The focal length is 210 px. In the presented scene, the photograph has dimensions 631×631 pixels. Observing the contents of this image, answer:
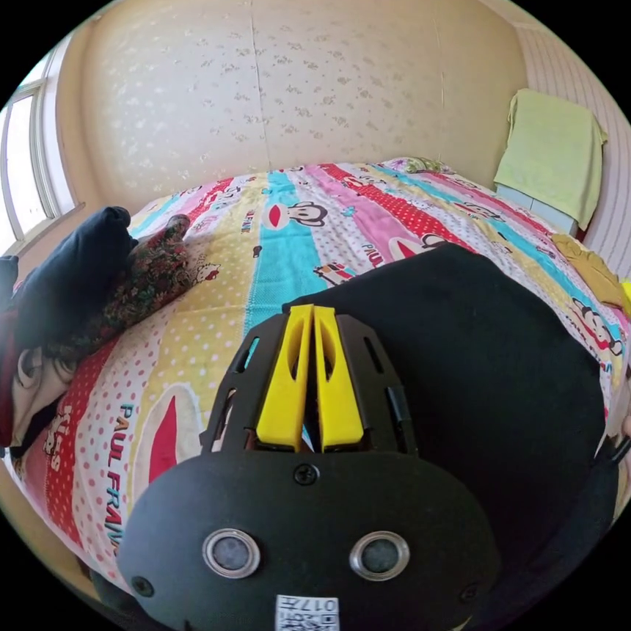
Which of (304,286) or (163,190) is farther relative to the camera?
(163,190)

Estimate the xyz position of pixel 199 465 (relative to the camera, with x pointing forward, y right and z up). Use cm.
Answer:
(4.5, -3.4, -4.4)

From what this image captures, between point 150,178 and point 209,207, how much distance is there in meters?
1.034

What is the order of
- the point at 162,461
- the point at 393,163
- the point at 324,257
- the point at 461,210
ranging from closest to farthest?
the point at 162,461 → the point at 324,257 → the point at 461,210 → the point at 393,163

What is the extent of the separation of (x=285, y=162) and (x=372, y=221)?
3.784 feet

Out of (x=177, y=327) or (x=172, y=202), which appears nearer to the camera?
(x=177, y=327)

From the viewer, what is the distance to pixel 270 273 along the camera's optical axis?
336 mm

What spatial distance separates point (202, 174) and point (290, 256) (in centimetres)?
139.0

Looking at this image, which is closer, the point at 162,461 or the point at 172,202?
the point at 162,461

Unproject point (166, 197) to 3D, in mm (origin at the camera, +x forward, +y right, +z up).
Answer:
(1121, -1078, 851)

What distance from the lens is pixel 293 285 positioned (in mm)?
308

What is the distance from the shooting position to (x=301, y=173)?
41.57 inches

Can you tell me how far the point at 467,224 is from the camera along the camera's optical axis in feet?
1.479

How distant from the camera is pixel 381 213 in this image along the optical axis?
51.7 cm

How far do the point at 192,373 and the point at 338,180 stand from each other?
105.2 centimetres

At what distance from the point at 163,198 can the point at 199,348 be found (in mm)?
1598

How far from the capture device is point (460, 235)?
413 mm

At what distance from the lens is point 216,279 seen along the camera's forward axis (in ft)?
1.063

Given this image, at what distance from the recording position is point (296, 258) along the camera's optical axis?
369 mm

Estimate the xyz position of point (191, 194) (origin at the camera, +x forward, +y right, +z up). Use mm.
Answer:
(1012, -769, 744)

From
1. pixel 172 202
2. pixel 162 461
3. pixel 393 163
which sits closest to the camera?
pixel 162 461

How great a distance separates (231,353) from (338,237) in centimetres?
32.9

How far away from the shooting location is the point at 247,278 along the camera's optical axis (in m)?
0.328
